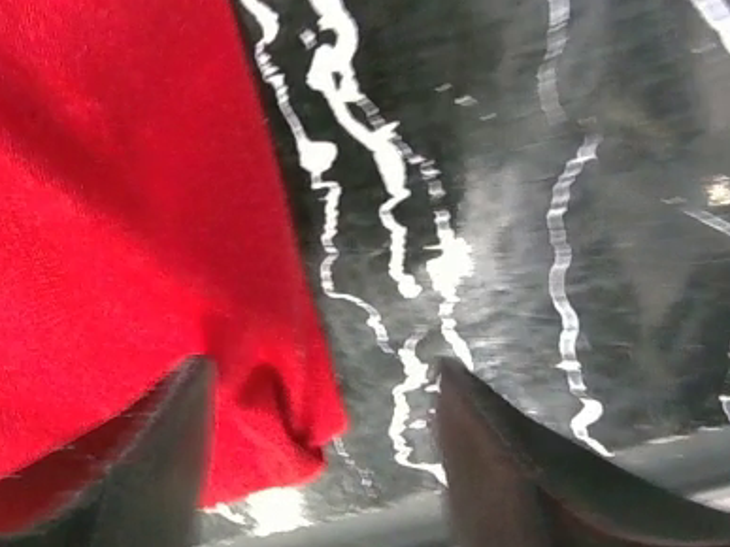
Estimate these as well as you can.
The red cloth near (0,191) lies ahead of the gripper tips, along the gripper axis, by 29 millimetres.
The horizontal offset in the image from the tool tip to the red cloth is 65 millimetres to the left.
